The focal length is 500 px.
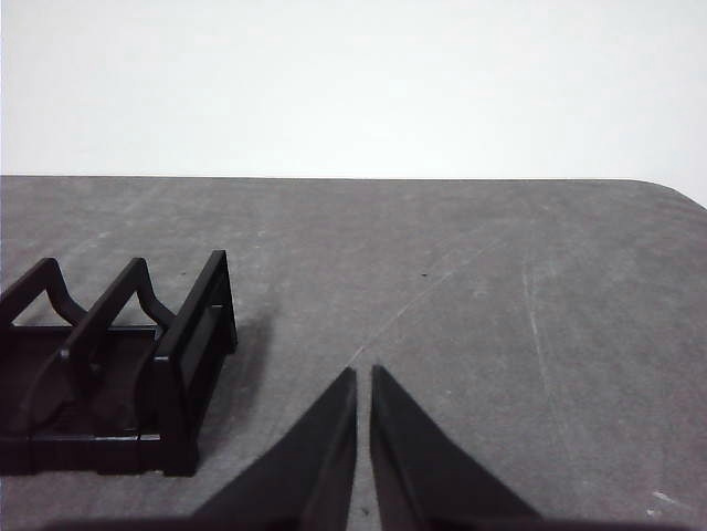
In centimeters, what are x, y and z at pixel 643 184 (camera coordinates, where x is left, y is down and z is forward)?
(-40.0, -11.4, 71.3)

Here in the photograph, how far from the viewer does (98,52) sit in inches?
25.36

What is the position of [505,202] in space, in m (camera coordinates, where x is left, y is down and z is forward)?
(-0.184, -0.078, 0.640)

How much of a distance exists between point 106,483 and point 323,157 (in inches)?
20.64

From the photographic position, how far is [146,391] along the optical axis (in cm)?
28.5

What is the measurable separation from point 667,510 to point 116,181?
70.4 cm

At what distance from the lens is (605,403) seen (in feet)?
1.047

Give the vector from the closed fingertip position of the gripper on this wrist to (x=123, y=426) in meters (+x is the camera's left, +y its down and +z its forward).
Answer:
(0.127, 0.056, 0.141)

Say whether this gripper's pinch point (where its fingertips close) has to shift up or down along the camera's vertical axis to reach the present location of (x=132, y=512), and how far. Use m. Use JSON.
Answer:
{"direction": "down", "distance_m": 0.093}

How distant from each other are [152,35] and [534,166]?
53.8cm

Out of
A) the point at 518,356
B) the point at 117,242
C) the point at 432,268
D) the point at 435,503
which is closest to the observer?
the point at 435,503

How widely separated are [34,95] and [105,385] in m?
0.539

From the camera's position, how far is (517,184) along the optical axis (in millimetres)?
706

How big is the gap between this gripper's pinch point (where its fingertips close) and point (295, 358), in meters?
0.240

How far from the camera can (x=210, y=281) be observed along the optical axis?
309 millimetres

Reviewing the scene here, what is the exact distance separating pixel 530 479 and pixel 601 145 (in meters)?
0.570

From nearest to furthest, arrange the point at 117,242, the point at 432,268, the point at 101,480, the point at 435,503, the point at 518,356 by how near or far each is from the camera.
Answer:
the point at 435,503 → the point at 101,480 → the point at 518,356 → the point at 432,268 → the point at 117,242

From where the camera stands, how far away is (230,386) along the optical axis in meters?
0.330

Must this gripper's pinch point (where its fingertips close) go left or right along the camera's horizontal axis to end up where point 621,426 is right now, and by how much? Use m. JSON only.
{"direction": "right", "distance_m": 0.155}

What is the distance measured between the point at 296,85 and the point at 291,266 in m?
0.302

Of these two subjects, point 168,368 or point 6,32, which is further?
point 6,32

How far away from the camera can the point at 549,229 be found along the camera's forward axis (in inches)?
22.18

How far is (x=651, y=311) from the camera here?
416mm

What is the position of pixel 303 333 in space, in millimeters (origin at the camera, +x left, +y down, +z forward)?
(45, 53, 381)

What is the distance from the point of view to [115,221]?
567 mm

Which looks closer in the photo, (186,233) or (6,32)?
(186,233)

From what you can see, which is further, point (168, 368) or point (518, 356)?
point (518, 356)
